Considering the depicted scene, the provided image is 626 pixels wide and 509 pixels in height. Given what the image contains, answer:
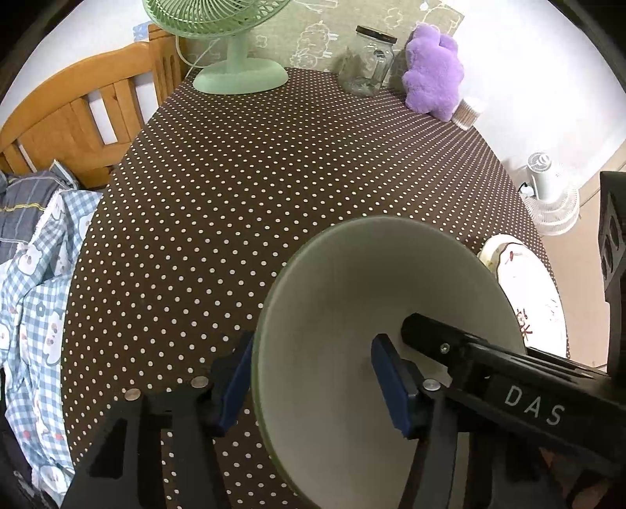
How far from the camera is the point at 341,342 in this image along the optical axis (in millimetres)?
115

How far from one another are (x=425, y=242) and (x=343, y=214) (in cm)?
12.0

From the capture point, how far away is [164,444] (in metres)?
0.112

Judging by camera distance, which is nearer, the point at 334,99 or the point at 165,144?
the point at 165,144

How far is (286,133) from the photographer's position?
25.7 centimetres

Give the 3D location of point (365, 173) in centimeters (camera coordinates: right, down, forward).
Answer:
(5.7, -11.0, 25.0)

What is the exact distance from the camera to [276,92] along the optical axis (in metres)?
0.302

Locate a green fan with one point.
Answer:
(238, 53)

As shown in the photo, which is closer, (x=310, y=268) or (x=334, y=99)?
(x=310, y=268)

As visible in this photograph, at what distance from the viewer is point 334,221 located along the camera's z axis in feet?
0.696

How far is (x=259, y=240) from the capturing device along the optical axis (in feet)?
0.625

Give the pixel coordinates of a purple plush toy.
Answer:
[434,74]

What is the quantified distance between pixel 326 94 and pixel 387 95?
158 mm

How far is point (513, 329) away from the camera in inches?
3.51

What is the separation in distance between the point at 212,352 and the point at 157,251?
0.096m

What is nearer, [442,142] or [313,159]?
[313,159]

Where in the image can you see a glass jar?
[367, 58]

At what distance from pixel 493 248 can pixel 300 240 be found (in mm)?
190

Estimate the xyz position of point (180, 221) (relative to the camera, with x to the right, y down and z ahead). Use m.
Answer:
(-0.117, -0.044, 0.182)

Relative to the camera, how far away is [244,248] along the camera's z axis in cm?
18.5
